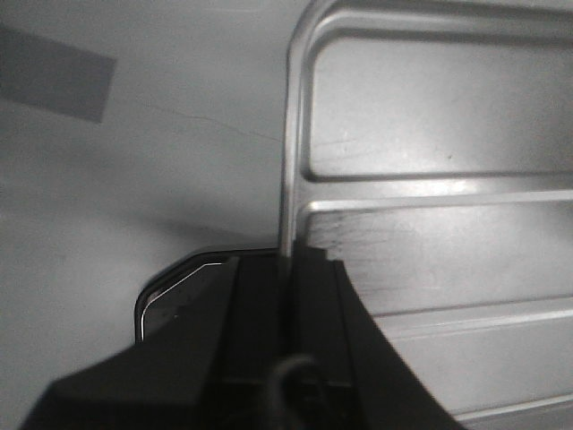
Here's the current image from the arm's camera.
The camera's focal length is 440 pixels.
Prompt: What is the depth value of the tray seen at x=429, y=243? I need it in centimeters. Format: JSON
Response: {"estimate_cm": 17}

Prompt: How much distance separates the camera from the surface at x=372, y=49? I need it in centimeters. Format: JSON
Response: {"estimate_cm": 14}

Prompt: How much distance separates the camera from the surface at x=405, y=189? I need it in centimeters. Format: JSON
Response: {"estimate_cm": 16}

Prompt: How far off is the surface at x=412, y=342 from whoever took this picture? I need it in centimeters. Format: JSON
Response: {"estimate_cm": 17}

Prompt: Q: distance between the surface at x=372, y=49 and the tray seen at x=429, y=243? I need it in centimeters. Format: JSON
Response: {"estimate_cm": 7}

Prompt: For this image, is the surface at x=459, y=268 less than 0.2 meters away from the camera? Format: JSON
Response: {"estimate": true}

